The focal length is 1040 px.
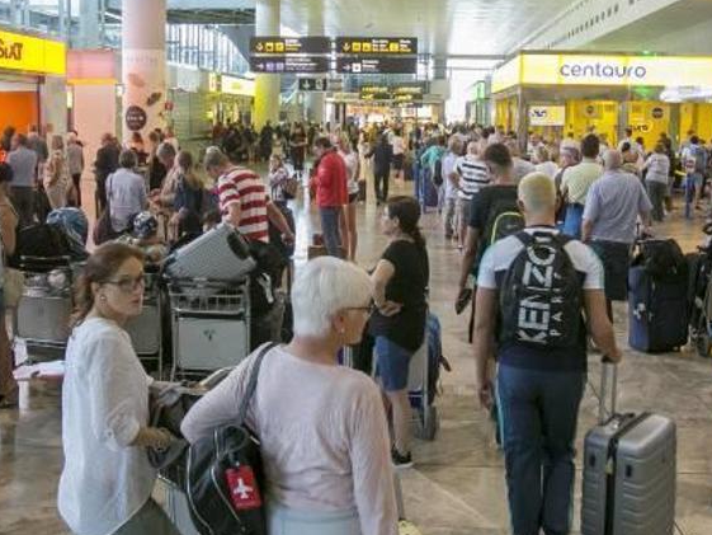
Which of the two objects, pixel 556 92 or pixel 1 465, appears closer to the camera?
pixel 1 465

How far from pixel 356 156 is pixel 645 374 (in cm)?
1115

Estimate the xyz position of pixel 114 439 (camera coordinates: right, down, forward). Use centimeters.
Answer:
(-68, 49, 295)

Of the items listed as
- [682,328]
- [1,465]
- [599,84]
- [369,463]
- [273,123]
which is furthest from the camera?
[273,123]

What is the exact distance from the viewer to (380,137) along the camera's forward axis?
2214 cm

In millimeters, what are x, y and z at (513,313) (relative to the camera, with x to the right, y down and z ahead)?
(608, 177, 4008)

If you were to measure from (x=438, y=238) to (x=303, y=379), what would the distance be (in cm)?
1422

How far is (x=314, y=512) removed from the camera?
2514 mm

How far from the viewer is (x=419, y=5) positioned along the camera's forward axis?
3525 cm

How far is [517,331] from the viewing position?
4019 mm

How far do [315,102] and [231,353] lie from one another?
186 ft

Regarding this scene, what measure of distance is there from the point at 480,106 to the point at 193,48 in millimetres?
15181

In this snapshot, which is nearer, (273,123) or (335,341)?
(335,341)

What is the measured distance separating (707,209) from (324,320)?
2132cm

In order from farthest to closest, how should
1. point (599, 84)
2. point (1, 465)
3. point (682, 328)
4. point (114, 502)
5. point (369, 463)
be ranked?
point (599, 84) → point (682, 328) → point (1, 465) → point (114, 502) → point (369, 463)

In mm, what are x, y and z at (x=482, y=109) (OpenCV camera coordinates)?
(4710, -5837, 38632)

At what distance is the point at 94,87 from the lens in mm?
24044

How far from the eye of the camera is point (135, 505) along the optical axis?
3.05m

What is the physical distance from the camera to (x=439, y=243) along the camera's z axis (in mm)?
15944

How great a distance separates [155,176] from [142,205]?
3.72 m

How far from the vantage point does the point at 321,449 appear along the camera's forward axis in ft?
8.13

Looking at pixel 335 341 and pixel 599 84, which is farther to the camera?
pixel 599 84

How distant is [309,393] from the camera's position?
2.47m
